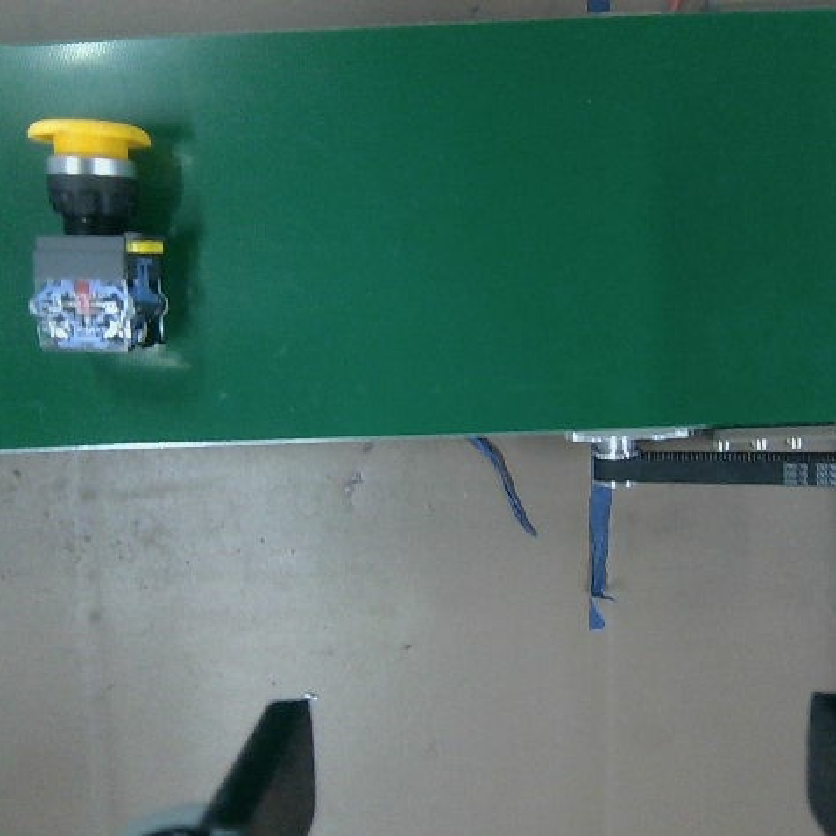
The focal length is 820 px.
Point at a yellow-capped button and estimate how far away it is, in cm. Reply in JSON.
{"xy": [90, 139], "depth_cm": 28.7}
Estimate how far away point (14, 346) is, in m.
0.32
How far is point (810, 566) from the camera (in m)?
0.39
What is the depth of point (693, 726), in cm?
40.2
